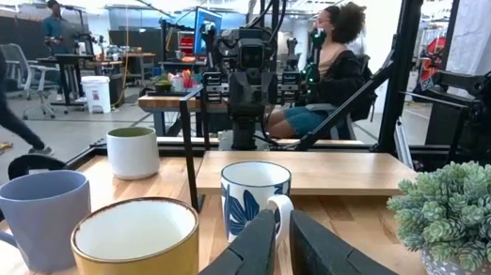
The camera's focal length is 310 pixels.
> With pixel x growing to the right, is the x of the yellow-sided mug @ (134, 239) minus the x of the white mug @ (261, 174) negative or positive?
negative
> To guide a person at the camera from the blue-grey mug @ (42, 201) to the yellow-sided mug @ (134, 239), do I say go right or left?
right
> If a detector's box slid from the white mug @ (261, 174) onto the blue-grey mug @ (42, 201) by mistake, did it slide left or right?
left
